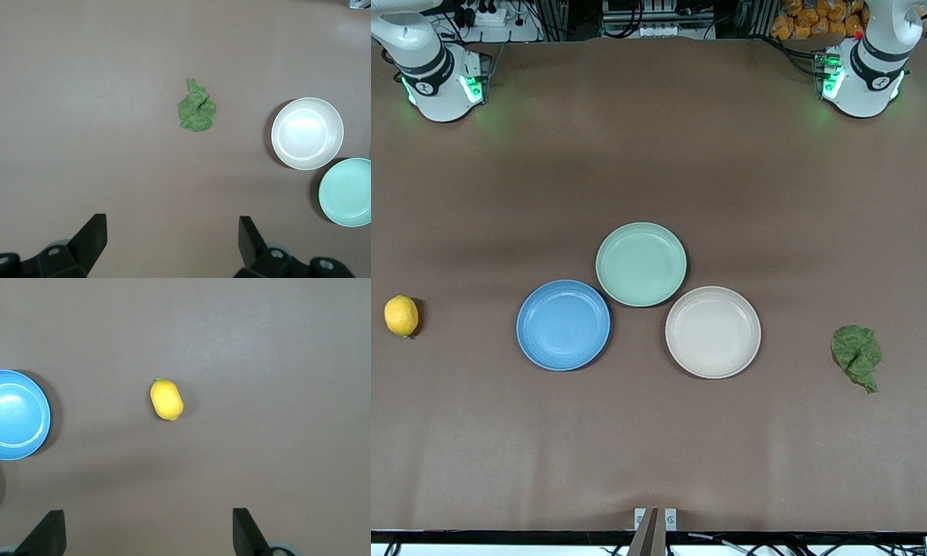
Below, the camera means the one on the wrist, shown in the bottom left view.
How far is it from the fingertips to the yellow lemon @ (167, 398), in inches? Tell me briefly.
The yellow lemon @ (167, 398) is 15.9 in away.
